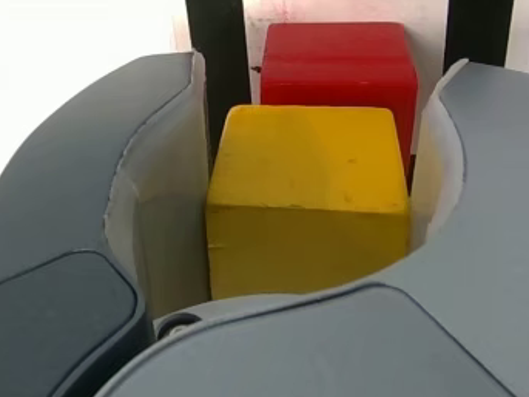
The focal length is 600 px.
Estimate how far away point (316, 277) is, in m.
0.117
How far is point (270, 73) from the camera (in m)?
0.157
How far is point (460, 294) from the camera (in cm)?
6.1
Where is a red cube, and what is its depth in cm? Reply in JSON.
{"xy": [349, 64], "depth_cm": 15.7}
